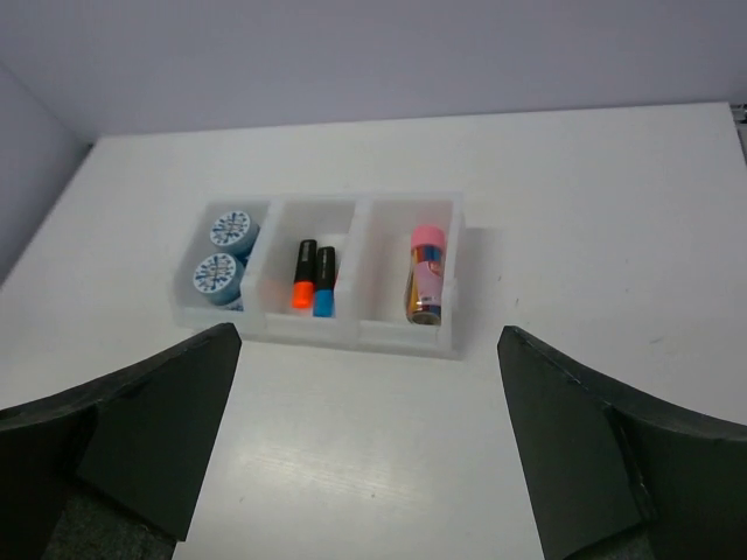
The approach-axis offset between the TCP and the pink cap is 31.7 centimetres.
The approach-axis offset between the TCP and the orange-capped marker is 27.0 centimetres.
To bring the tool in line with the orange-capped marker, nudge it left.
The left/right displacement of the pink cap relative to the tool tip is 5.2 centimetres to the right.
